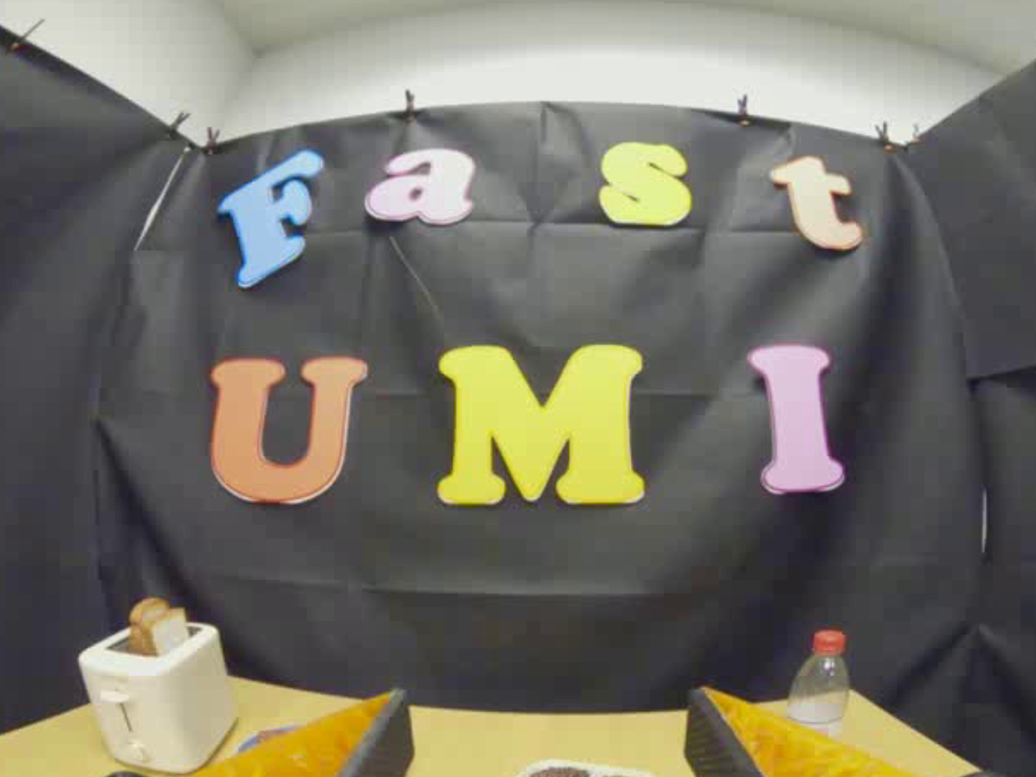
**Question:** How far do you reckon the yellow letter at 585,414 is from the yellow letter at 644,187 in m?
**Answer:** About 0.578 meters apart.

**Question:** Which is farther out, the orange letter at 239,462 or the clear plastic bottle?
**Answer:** Farther: the orange letter

